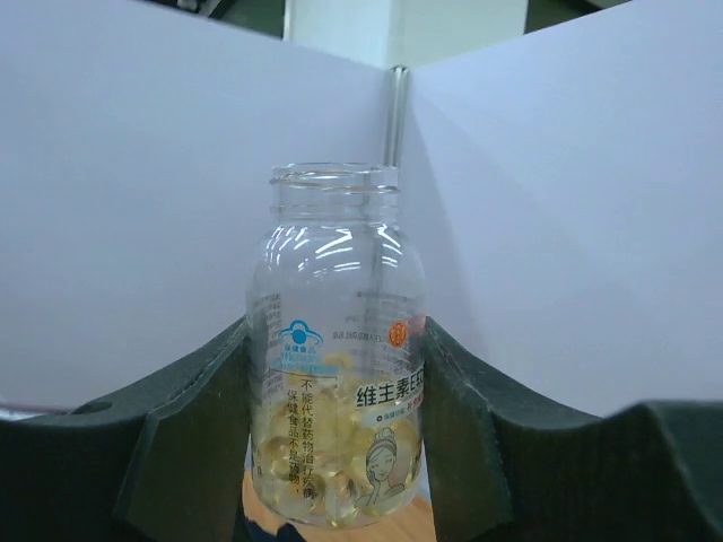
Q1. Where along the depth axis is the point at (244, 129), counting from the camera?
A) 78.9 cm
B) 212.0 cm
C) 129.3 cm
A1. A

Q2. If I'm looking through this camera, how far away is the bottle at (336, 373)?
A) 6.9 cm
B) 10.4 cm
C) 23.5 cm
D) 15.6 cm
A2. B

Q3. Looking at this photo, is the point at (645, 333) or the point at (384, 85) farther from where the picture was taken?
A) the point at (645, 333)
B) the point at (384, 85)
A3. B

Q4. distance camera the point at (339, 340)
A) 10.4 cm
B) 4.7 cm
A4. A

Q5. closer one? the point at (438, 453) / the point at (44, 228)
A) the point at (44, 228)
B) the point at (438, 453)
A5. B

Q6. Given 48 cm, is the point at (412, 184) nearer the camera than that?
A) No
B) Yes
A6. A

